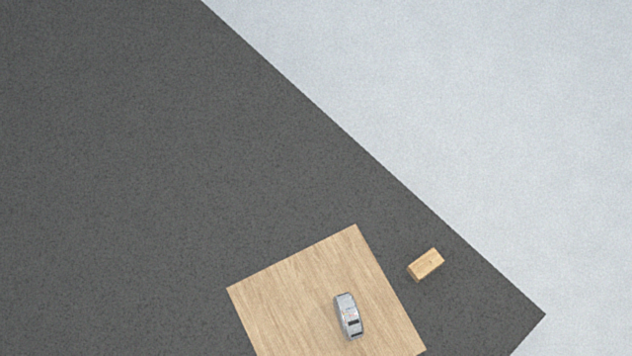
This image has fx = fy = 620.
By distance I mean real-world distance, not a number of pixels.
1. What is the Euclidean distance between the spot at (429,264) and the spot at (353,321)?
about 20.2 cm
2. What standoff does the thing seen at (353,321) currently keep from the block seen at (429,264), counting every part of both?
about 12.6 cm
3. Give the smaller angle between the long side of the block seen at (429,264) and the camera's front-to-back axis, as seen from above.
about 55°
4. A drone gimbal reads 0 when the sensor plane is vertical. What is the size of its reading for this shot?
about 68°
